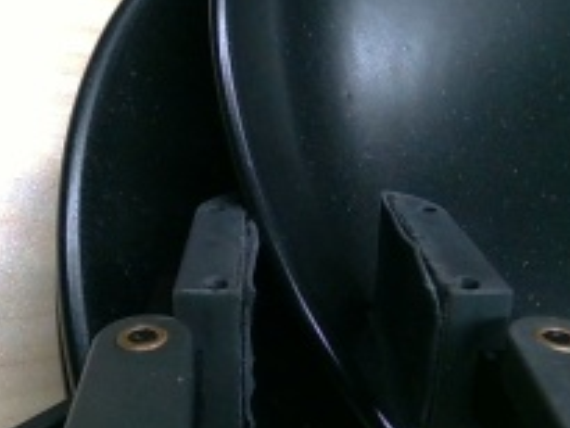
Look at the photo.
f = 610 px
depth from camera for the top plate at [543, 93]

16.5 cm

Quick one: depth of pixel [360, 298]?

10.2 cm

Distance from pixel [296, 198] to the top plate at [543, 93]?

9.7 cm

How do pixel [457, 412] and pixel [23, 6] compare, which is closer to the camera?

Pixel [457, 412]

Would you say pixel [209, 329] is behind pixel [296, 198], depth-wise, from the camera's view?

No

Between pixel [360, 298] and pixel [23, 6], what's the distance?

11.0 cm

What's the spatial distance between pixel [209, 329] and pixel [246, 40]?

5.2 cm

